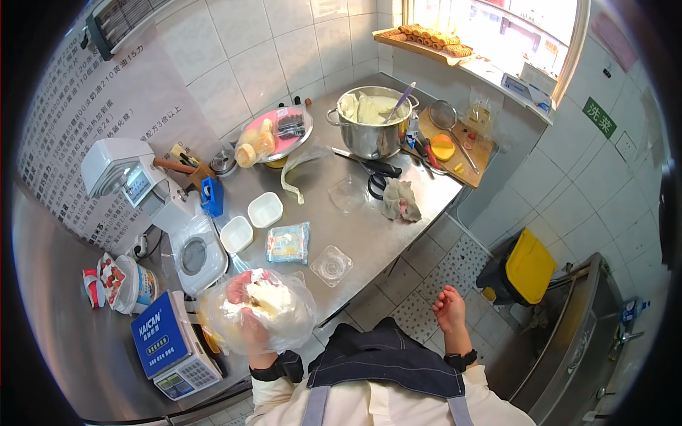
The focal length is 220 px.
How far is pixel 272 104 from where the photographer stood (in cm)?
85.1

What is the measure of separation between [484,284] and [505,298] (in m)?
0.222

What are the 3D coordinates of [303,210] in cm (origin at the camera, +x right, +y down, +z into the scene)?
(-14.0, -1.4, 72.4)

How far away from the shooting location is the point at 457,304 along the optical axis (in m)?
0.412

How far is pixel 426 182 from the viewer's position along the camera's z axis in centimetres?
75.1

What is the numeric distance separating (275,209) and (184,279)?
16.33 inches

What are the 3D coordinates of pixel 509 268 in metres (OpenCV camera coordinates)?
(0.821, 0.266, 0.836)

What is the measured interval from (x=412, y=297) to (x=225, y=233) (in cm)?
109.8

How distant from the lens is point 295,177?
794mm

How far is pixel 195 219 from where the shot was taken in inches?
25.41

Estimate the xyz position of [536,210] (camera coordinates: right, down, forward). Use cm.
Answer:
(98.9, -2.4, 80.4)

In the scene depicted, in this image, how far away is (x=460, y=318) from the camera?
1.280ft

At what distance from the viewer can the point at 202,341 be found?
1.576 ft

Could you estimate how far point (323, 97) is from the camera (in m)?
1.032

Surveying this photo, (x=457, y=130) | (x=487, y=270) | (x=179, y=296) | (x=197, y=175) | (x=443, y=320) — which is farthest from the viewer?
(x=487, y=270)

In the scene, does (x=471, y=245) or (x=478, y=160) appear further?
(x=471, y=245)

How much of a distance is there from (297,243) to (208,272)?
318 mm

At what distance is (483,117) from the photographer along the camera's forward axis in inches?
28.78

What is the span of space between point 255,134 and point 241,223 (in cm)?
29.6

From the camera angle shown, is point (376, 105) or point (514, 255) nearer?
point (376, 105)

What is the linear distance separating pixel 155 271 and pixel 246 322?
2.756ft

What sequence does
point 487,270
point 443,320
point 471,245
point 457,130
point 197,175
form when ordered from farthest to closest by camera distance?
point 471,245
point 487,270
point 457,130
point 197,175
point 443,320

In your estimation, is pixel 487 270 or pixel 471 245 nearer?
pixel 487 270
